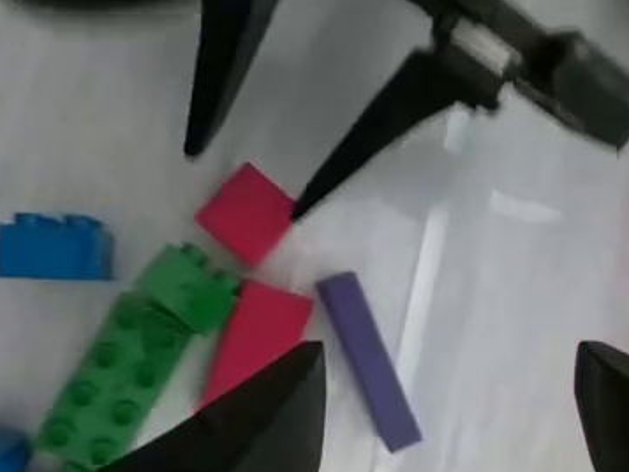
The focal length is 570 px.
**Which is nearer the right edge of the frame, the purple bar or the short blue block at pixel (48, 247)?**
the purple bar

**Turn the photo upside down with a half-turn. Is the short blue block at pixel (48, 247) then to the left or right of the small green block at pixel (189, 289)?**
right

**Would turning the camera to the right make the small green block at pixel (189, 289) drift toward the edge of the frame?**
yes

